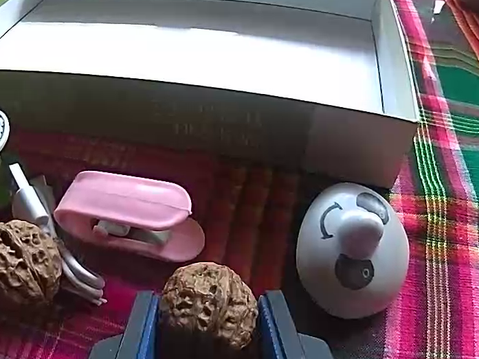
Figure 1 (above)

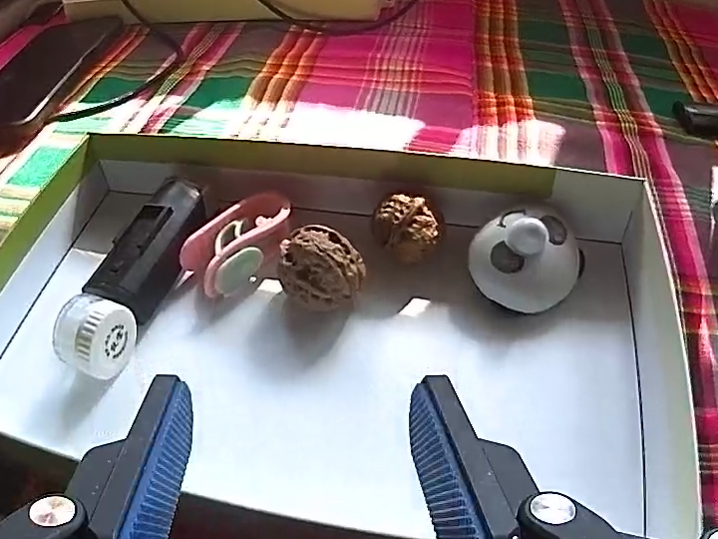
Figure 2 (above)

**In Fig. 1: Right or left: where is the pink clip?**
Left.

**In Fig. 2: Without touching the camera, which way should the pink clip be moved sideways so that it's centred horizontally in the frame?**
Right.

